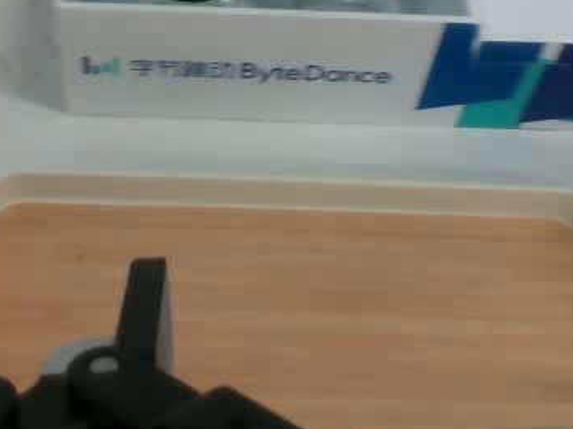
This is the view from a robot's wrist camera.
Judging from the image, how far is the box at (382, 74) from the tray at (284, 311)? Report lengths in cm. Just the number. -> 12.8
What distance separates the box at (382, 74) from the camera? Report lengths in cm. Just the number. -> 48.4
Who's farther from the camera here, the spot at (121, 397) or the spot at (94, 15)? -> spot at (94, 15)
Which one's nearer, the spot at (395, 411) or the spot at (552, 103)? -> spot at (395, 411)
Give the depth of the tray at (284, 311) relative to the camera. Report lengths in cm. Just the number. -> 44.4
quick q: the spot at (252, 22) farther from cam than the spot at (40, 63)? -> no
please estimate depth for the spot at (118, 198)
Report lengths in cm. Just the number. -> 46.3
